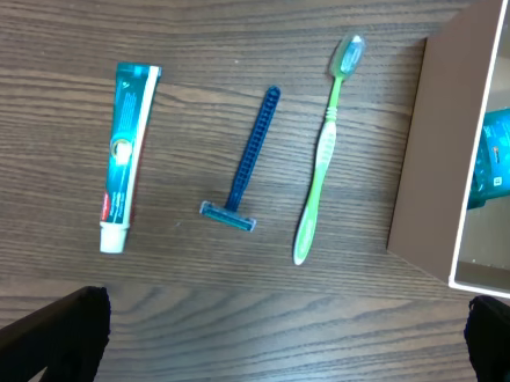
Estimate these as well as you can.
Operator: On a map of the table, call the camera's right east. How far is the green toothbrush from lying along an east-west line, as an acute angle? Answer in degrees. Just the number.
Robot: 76
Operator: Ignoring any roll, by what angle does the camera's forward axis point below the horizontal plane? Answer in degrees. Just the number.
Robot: 87
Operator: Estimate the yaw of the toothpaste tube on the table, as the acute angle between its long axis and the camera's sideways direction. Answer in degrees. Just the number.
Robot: 87
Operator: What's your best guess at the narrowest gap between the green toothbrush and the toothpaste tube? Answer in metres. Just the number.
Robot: 0.126
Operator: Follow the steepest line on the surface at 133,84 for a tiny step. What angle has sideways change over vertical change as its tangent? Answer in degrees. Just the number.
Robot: 75
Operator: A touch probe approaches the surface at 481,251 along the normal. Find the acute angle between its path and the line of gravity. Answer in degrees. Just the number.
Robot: 1
